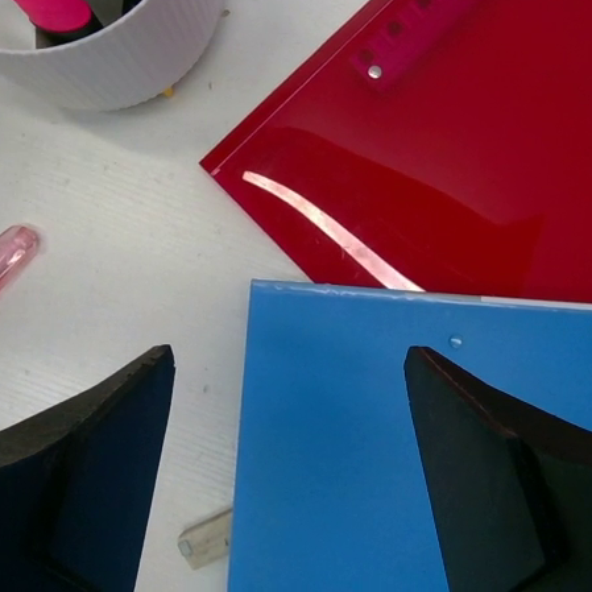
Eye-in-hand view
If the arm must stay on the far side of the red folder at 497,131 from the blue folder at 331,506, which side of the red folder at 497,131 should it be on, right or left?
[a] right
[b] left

[a] right

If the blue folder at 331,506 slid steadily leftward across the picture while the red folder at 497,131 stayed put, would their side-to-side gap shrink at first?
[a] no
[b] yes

[a] no

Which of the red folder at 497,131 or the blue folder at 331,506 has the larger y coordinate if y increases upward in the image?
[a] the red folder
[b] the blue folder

[a] the red folder

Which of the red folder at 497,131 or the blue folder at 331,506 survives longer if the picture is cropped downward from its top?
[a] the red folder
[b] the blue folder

[b] the blue folder

